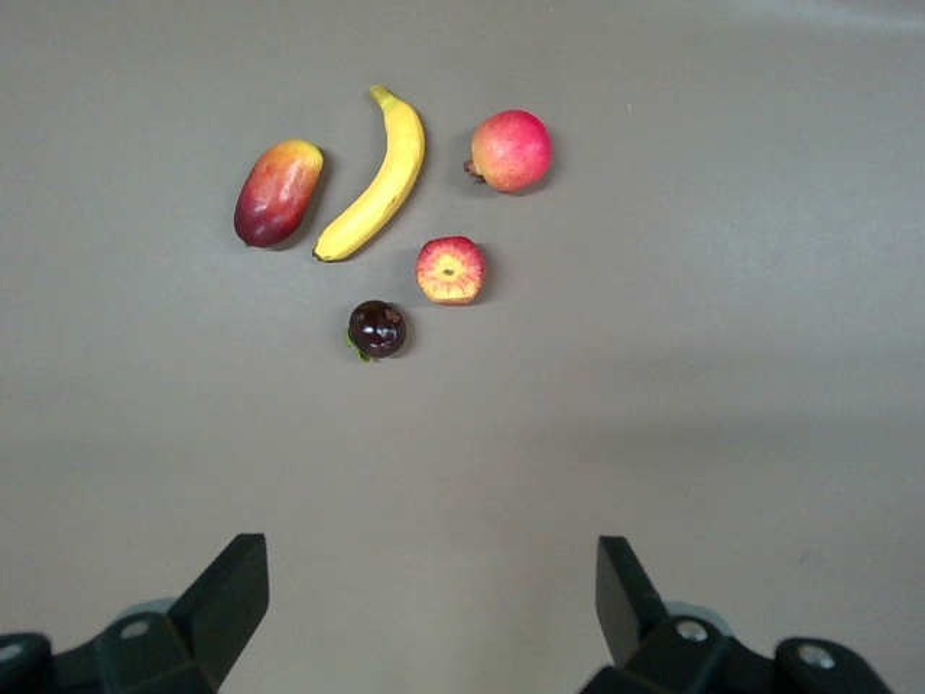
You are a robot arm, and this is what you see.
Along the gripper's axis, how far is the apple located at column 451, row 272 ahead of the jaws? About 39.4 cm.
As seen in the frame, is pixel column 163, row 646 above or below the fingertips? Below.
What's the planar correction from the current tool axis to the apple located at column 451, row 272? Left 0.5 cm / up 10.7 cm.
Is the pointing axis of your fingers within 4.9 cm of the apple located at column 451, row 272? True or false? False.
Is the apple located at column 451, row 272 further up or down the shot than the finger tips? Up.
